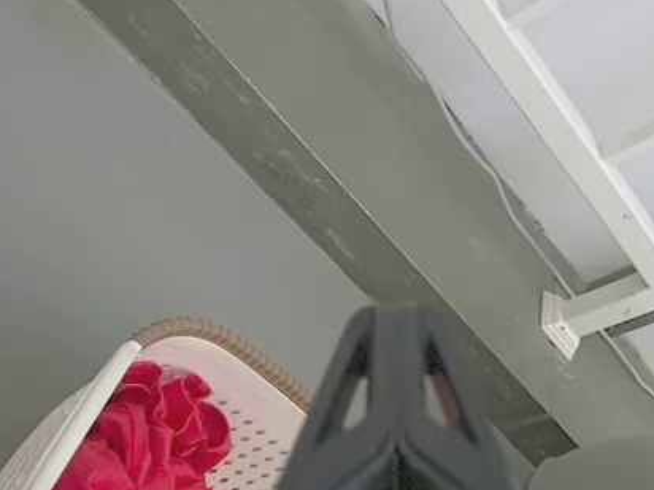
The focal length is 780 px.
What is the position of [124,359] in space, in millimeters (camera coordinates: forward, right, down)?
(413, -108, 61)

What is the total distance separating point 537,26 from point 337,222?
1.434 ft

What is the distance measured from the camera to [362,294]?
862 mm

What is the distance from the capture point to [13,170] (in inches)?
23.54

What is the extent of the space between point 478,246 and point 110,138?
1.585ft

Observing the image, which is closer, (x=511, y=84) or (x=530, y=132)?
(x=511, y=84)

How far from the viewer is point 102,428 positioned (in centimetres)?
45.2

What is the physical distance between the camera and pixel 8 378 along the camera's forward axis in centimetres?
52.4

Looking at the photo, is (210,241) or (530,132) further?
(530,132)

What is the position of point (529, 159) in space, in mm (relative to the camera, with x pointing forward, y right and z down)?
(1117, 298, -127)

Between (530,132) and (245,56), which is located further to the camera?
(530,132)

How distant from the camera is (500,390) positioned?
3.002ft

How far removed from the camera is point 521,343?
3.111 feet

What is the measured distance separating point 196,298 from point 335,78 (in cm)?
32.4

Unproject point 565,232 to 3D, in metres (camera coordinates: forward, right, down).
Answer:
(1.171, 0.371, -0.022)

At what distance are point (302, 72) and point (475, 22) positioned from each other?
0.18m

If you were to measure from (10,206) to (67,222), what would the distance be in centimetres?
4.6

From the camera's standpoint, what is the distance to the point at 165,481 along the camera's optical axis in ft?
1.48

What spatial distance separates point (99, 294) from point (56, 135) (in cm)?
14.0

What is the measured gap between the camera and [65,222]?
613 millimetres

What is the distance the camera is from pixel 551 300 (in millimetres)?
1039
